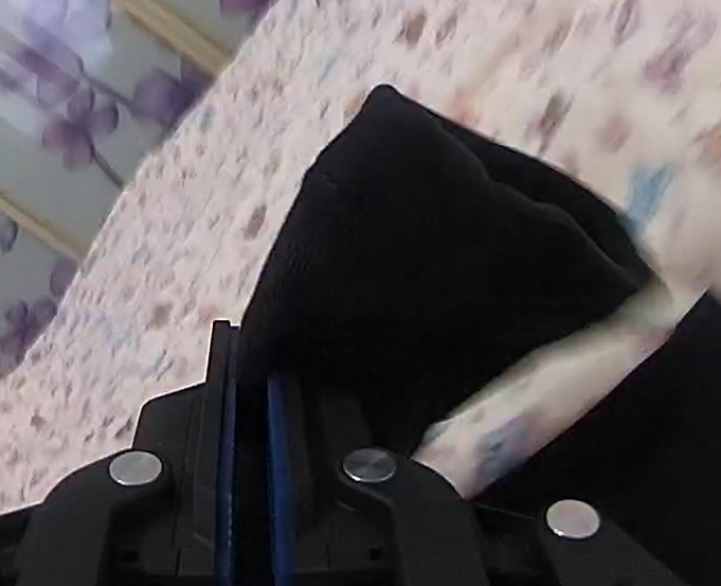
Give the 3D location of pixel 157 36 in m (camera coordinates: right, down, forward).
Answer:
(-0.652, -0.825, 1.937)

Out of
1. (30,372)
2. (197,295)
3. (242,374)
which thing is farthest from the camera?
(30,372)

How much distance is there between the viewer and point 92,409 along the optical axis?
77.5 cm

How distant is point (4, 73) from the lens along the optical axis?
1852 mm

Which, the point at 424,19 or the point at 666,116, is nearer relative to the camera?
the point at 666,116

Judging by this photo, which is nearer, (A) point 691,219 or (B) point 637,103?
(A) point 691,219

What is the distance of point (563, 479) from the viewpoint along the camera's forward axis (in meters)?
0.204

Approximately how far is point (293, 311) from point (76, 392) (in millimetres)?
888

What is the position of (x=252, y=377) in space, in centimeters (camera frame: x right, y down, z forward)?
(-1.7, 1.4, 10.7)

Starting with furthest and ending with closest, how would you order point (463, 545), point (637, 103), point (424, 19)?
point (424, 19) > point (637, 103) > point (463, 545)

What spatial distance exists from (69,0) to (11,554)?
2179mm

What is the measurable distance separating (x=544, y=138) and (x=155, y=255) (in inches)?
29.25

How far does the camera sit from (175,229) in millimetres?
954

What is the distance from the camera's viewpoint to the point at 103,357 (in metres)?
0.886

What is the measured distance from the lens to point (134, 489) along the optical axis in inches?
2.92

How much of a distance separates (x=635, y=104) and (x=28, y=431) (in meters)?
0.974

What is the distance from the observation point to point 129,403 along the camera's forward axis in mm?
614

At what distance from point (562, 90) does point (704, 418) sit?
212 millimetres

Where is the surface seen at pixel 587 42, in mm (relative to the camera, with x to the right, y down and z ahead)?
(129, -130, 327)

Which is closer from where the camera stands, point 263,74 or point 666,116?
point 666,116

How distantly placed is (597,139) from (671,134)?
4.6 cm

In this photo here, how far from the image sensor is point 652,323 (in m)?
0.227

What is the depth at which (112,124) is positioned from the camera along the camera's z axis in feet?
6.640
